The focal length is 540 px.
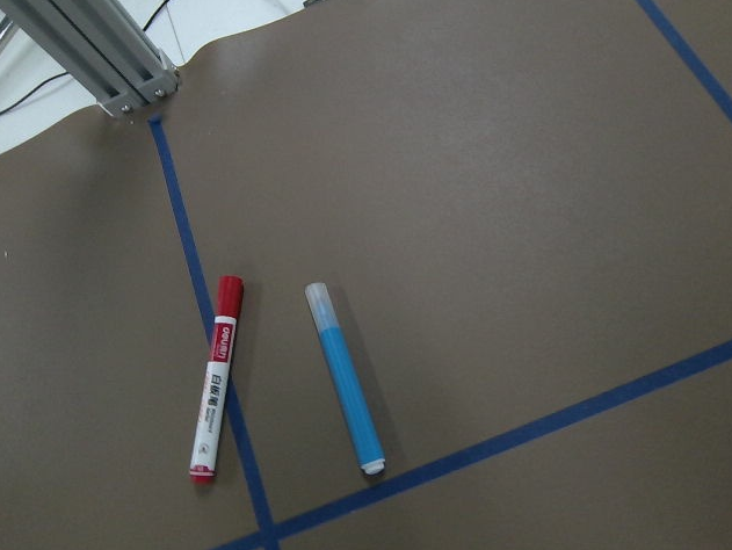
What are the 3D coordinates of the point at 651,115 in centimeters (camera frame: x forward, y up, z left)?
(37.8, 11.3, -20.2)

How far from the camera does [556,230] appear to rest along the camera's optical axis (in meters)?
0.37

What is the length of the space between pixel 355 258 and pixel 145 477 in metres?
0.21

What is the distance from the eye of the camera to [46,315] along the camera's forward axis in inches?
17.08

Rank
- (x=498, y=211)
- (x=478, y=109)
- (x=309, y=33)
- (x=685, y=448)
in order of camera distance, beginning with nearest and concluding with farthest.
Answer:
(x=685, y=448), (x=498, y=211), (x=478, y=109), (x=309, y=33)

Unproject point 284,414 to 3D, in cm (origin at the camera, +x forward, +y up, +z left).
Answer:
(36.6, -9.6, 5.5)

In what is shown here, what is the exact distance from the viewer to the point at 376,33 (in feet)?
1.48

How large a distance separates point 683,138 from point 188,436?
0.40 metres

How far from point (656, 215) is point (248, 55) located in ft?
1.17

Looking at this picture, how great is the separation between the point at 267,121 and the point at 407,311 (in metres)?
0.20

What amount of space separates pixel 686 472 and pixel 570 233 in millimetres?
159

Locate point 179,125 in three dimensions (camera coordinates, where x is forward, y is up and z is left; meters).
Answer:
(0.465, 0.130, 0.162)

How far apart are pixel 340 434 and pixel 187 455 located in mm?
110

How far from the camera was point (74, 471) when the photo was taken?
386 mm

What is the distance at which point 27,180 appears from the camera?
485 mm

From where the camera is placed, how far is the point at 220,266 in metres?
0.41

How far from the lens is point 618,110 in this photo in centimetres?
38.4

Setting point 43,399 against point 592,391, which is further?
point 43,399

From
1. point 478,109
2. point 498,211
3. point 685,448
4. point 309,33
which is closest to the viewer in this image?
point 685,448

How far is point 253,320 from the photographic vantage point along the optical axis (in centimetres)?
39.4

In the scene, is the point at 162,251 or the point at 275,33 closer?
the point at 162,251

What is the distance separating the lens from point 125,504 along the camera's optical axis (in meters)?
0.37
